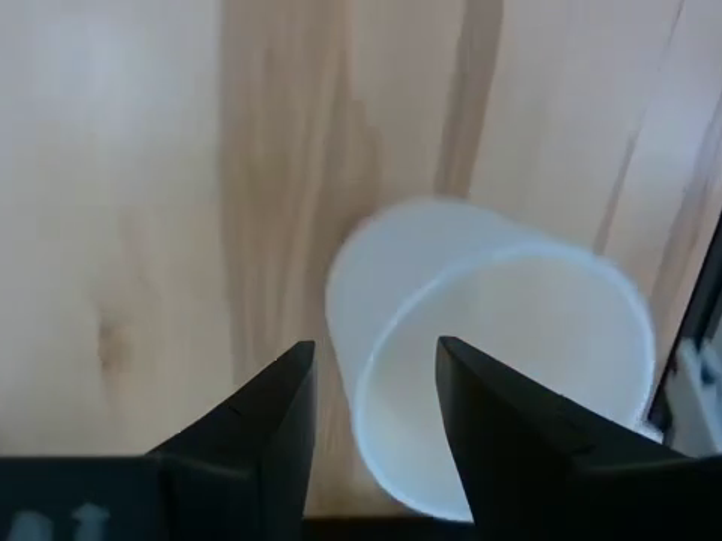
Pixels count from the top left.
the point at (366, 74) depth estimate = 20cm.
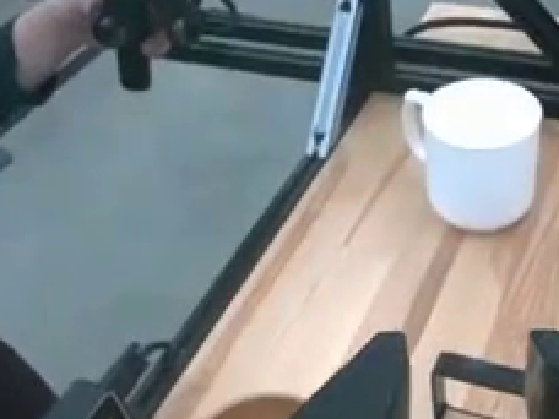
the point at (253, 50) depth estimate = 82cm.
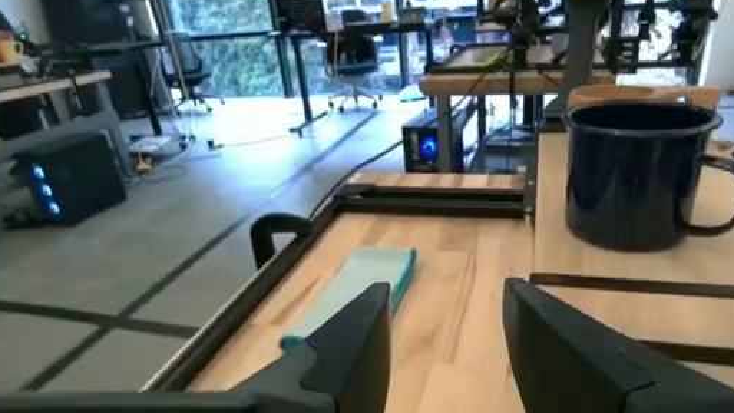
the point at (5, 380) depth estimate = 176cm.
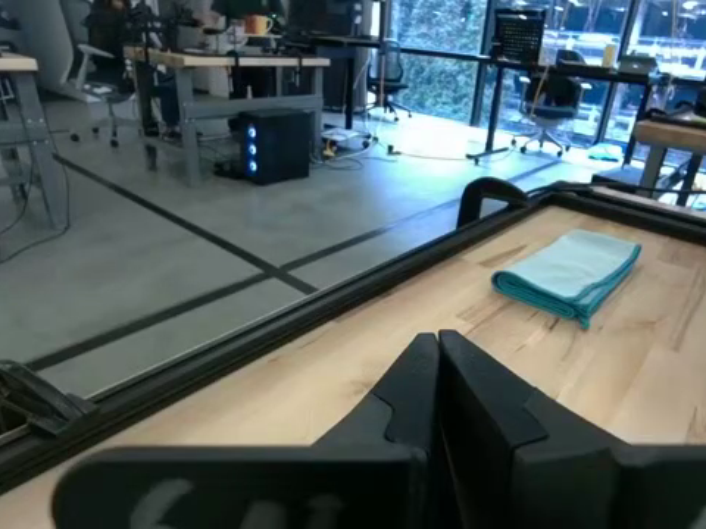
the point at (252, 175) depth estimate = 346cm.
